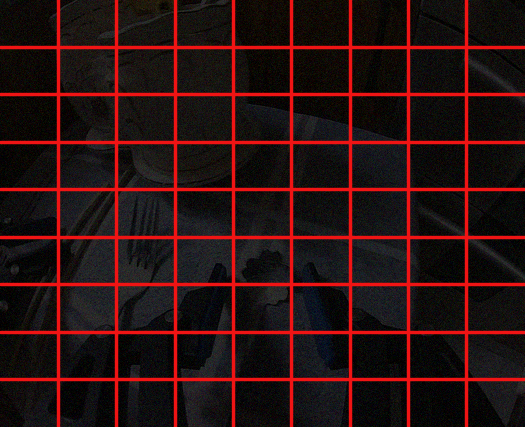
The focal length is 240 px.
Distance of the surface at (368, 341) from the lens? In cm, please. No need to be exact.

About 6 cm

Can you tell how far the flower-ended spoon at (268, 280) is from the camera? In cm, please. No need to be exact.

About 12 cm

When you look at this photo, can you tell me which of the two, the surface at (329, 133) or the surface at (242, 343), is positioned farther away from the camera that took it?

The surface at (329, 133)

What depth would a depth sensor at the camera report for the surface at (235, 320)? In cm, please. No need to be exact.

About 11 cm

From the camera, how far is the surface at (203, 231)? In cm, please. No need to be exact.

About 15 cm

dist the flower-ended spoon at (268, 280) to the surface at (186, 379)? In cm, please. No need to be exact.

About 7 cm

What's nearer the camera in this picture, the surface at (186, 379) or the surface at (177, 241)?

The surface at (186, 379)

